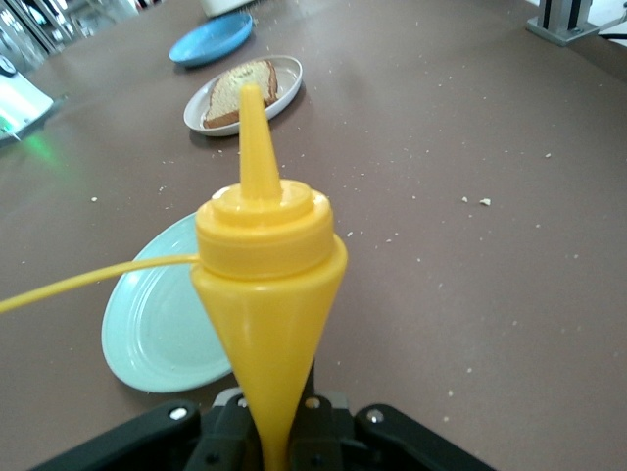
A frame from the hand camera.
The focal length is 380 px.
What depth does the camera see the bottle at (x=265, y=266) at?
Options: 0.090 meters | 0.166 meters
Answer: 0.090 meters
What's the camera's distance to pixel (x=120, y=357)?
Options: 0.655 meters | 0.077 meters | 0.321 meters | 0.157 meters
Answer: 0.321 meters
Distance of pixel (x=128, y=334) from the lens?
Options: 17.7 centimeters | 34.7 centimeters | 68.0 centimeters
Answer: 34.7 centimeters
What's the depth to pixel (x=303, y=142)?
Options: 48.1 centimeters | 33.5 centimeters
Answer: 48.1 centimeters
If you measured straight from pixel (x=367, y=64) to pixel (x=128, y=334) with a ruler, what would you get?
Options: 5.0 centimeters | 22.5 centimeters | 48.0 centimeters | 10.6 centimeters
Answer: 48.0 centimeters
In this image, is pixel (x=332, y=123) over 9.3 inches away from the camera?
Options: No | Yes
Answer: Yes
